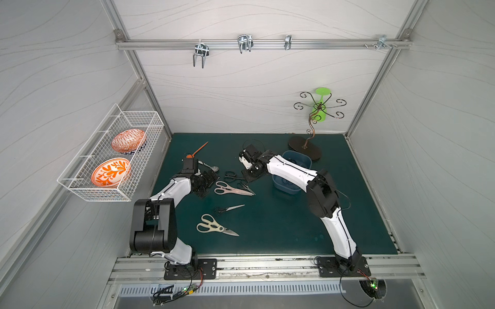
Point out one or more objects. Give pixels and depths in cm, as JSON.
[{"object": "large black handled scissors", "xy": [232, 176], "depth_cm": 102.9}, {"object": "pink kitchen scissors", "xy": [222, 188], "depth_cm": 98.4}, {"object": "dark oval stand base", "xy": [312, 150], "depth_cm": 112.8}, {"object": "orange wooden spoon", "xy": [201, 147], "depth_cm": 116.2}, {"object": "copper hook stand rod", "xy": [319, 108], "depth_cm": 91.6}, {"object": "white wire basket", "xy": [112, 165], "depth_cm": 64.8}]
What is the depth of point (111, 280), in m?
0.737
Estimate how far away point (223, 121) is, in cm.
117.8
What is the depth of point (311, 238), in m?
0.829
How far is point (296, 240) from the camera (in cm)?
82.1
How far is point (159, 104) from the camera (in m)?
1.080
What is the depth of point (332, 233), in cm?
64.1
